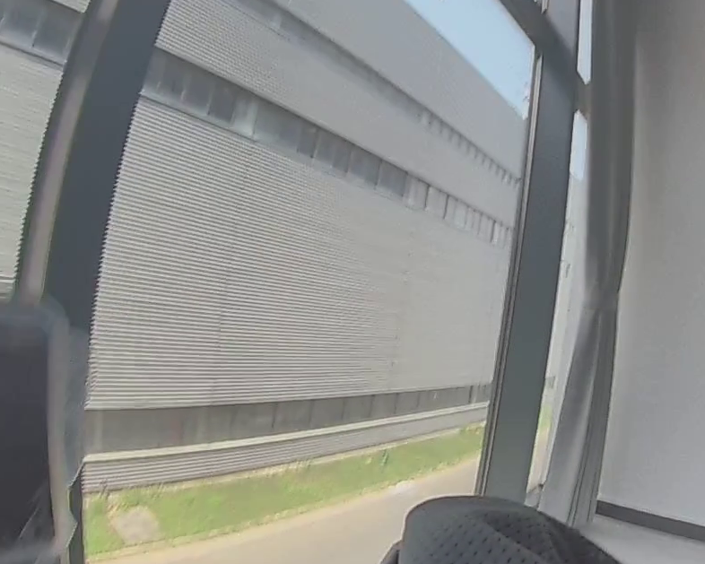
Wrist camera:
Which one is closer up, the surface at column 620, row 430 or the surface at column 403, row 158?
surface at column 403, row 158
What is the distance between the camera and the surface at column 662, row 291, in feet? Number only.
5.9
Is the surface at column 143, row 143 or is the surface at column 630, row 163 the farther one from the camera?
surface at column 630, row 163
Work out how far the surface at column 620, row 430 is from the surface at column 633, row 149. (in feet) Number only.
4.3
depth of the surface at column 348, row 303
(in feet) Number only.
3.3
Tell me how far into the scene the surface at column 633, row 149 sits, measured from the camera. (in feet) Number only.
6.0
